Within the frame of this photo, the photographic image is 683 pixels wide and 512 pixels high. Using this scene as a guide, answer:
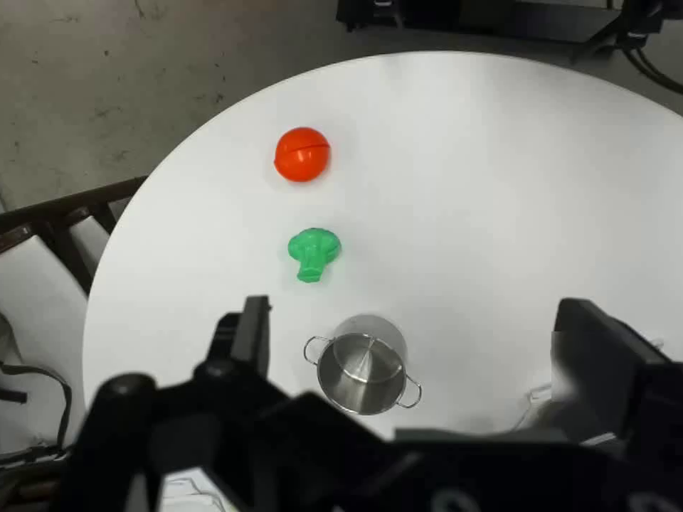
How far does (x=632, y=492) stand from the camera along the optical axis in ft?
0.251

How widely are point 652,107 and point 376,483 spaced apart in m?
0.539

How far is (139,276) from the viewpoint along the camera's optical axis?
26.43 inches

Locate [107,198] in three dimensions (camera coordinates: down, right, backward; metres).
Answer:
(-0.119, -0.481, -1.049)

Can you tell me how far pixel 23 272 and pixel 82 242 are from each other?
13.4cm

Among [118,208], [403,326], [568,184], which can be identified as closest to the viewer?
[568,184]

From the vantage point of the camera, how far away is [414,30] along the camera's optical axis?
1.165m

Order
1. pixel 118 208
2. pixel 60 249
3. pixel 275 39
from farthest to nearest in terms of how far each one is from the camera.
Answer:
pixel 275 39
pixel 118 208
pixel 60 249

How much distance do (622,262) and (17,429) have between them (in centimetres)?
111.6

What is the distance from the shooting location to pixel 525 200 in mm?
547

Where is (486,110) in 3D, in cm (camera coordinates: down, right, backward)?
(-14.6, 14.4, -53.3)

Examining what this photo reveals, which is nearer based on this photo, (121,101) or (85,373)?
(85,373)

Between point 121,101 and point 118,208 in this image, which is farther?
point 121,101

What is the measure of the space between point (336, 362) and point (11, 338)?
697 millimetres

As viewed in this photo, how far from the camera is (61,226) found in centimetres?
95.7

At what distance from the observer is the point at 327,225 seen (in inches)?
23.53

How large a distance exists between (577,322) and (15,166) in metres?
1.743

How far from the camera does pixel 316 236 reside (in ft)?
1.856

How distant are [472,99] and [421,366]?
0.990ft

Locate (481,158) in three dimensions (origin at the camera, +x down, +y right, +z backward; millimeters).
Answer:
(-100, 143, -546)

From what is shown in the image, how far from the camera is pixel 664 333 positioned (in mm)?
549

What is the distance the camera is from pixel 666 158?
1.680 ft

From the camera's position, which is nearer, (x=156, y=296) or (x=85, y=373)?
(x=156, y=296)
